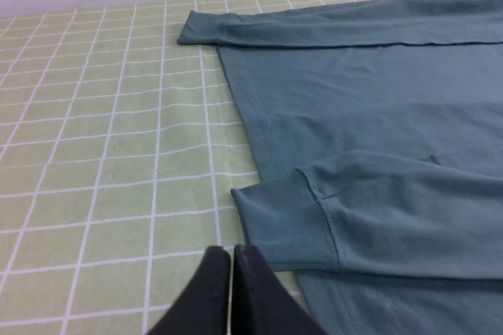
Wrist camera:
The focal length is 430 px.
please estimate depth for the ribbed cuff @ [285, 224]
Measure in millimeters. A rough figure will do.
300 mm
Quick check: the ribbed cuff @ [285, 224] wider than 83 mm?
no
